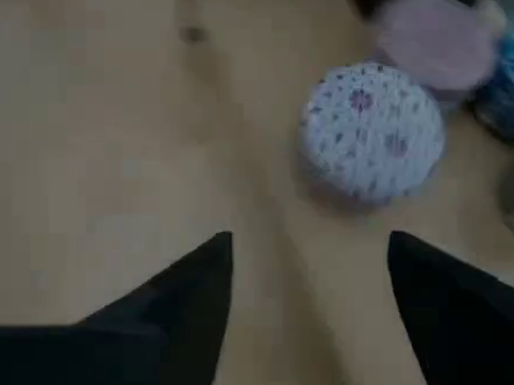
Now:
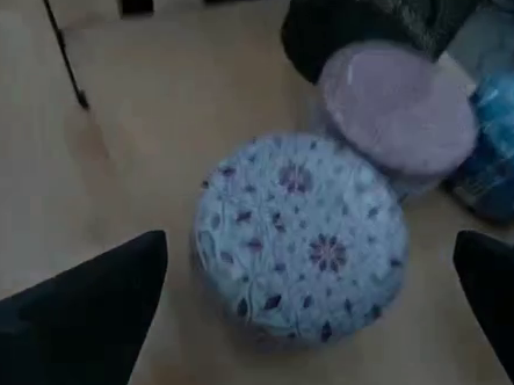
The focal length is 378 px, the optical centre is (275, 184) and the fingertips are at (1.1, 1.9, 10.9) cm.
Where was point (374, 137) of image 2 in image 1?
[416, 65]
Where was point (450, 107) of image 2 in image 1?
[476, 44]
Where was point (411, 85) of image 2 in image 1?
[446, 27]
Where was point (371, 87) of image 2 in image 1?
[417, 29]
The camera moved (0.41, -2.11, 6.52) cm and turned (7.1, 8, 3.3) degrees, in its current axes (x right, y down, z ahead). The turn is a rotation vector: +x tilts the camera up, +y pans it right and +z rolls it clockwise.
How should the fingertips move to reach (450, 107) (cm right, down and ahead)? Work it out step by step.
Match in image 1: (476, 44)
Lens distortion: small
Without the rotation = (476, 44) rotated by (-7.1, -8, -3.3) degrees = (401, 93)
Disparity in x = 401 - 450 = -49 px
Pixels from centre = 401 - 275 = 126 px
Depth = (focal length * move right - pixels from centre * move ahead) / disparity = (378 * 0.41 - 126 * 6.52) / (-49) = (154.98 - 821.52) / (-49) = -666.54 / (-49) = 13.6 cm
Right of the camera = (x - centre x) * depth / focal length = (450 - 275) * 13.6 / 378 = 6.3 cm
Down from the camera = (y - centre y) * depth / focal length = (107 - 184) * 13.6 / 378 = -2.8 cm
From the fingertips = (right, down, depth) - fingertips = (6.3, -2.8, 13.6) - (1.1, 1.9, 10.9) = (5.2, -4.7, 2.7) cm
Would the fingertips close on that exact spot? no
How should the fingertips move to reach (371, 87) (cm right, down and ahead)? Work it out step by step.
Match in image 1: (417, 29)
Lens distortion: small
Without the rotation = (417, 29) rotated by (-7.1, -8, -3.3) degrees = (348, 80)
Disparity in x = 348 - 371 = -23 px
Pixels from centre = 348 - 275 = 73 px
Depth = (focal length * move right - pixels from centre * move ahead) / disparity = (378 * 0.41 - 73 * 6.52) / (-23) = (154.98 - 475.96) / (-23) = -320.98 / (-23) = 14.0 cm
Right of the camera = (x - centre x) * depth / focal length = (371 - 275) * 14.0 / 378 = 3.6 cm
Down from the camera = (y - centre y) * depth / focal length = (87 - 184) * 14.0 / 378 = -3.6 cm
From the fingertips = (right, down, depth) - fingertips = (3.6, -3.6, 14.0) - (1.1, 1.9, 10.9) = (2.5, -5.5, 3.1) cm
Would the fingertips close on that exact spot? no
